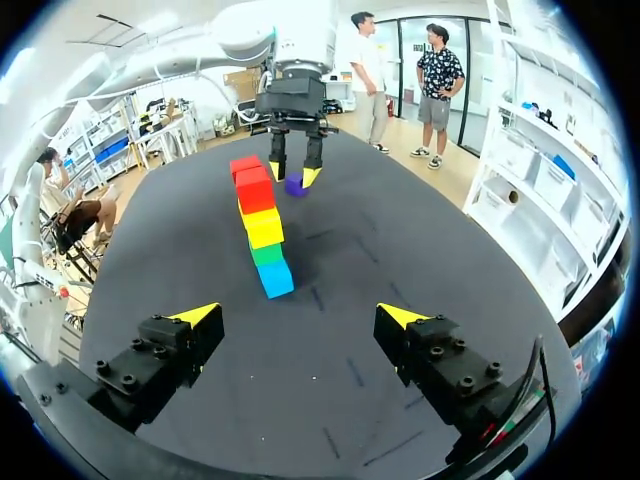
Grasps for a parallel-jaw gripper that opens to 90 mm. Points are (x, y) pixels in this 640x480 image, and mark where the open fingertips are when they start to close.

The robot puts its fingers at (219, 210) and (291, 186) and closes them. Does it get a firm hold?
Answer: Yes

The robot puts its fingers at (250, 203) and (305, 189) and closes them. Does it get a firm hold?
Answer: No

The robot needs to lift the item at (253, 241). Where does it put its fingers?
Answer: [[231, 212], [285, 197]]

